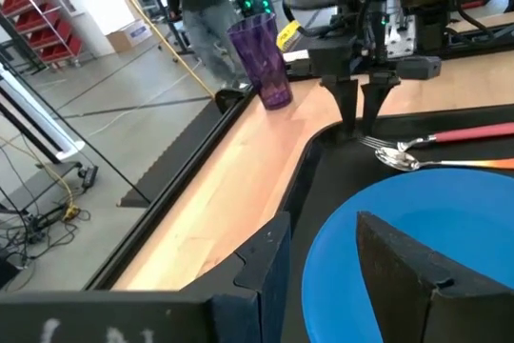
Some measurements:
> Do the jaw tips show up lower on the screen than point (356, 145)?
Yes.
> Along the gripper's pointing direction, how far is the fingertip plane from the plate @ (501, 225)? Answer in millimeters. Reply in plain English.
The gripper's remaining advance to be level with the plate @ (501, 225) is 153 mm.
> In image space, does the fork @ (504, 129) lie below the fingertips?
No.
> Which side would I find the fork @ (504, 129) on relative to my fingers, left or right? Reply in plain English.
Compared with the jaws, the fork @ (504, 129) is off to the right.
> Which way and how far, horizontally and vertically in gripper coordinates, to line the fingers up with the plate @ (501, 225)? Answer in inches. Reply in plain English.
The in-plane displacement from the gripper axis to the plate @ (501, 225) amounts to 6.9 in to the right and 3.3 in down.
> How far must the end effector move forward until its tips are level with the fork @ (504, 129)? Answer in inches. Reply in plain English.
The remaining forward travel before the fingers are even with the fork @ (504, 129) is 10.7 in.
